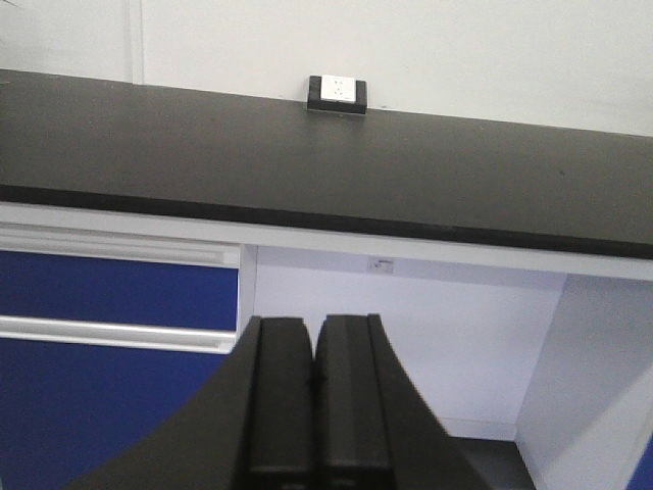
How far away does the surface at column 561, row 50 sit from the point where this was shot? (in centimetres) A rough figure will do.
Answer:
Depth: 127 centimetres.
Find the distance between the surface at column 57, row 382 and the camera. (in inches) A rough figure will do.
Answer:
Depth: 31 inches.
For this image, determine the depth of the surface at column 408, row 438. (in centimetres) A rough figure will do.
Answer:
8 centimetres, roughly.
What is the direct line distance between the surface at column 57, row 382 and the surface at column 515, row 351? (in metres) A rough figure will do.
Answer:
About 0.96 metres, straight-line.
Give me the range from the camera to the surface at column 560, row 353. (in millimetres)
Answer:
1102 millimetres.
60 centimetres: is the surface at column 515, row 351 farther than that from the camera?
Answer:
Yep
